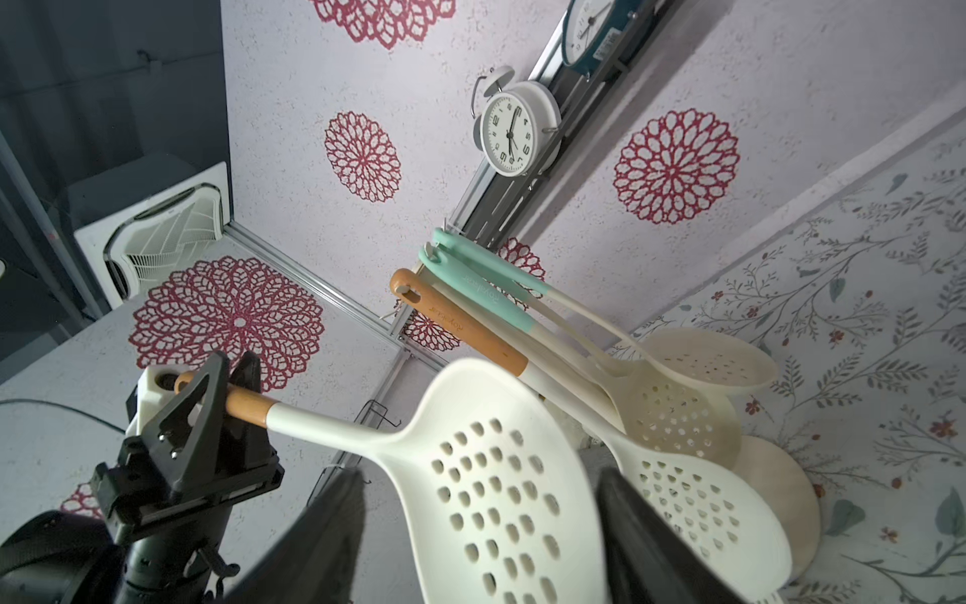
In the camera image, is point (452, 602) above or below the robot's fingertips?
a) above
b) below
b)
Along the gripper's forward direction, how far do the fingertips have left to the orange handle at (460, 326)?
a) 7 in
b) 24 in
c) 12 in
a)
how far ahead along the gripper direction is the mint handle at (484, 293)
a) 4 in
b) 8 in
b)
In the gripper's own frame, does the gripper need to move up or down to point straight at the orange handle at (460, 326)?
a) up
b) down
b)
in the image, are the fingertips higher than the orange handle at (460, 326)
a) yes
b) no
b)
